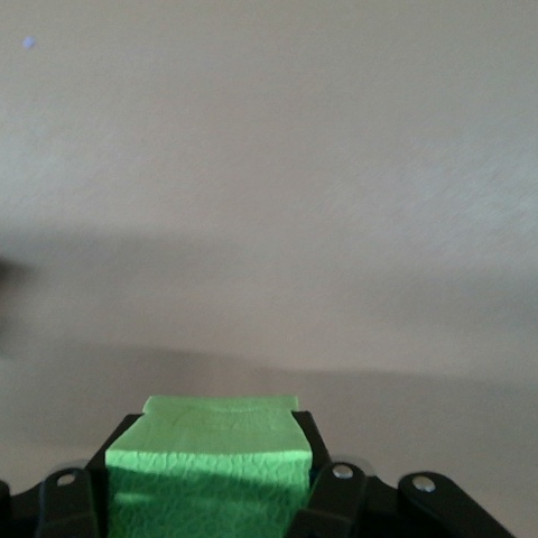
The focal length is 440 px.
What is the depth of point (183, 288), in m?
0.255
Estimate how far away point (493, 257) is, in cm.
24.0
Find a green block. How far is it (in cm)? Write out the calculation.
Location: (207, 467)
Opposite edges: (107, 467), (309, 467)
Size in the image = 309 − 107 = 202 px
True size ≈ 5.6 cm
Depth = focal length × true size ÷ size in the image = 440 × 5.6 ÷ 202 = 12.2 cm
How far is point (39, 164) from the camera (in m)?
0.254
